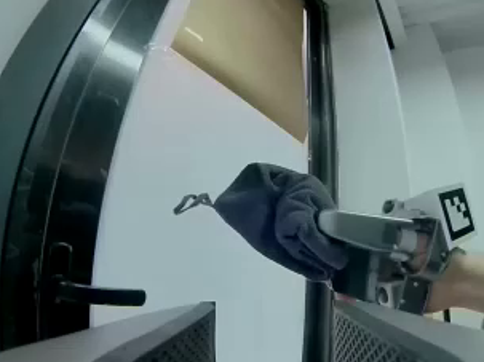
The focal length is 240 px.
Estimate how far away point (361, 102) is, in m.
0.971
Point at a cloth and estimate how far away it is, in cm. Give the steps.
Location: (283, 216)
Edge pixels: (240, 172), (344, 269)
Span in the image = sqrt((344 - 240)^2 + (269 - 172)^2) = 142 px
Physical span ≈ 14.7 cm
Distance = focal length * physical span / span in the image = 240 * 14.7 / 142 = 24.8 cm
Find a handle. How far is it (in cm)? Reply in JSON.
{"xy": [95, 295], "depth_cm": 24.7}
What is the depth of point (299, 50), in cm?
91.4
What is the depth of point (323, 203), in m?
0.242
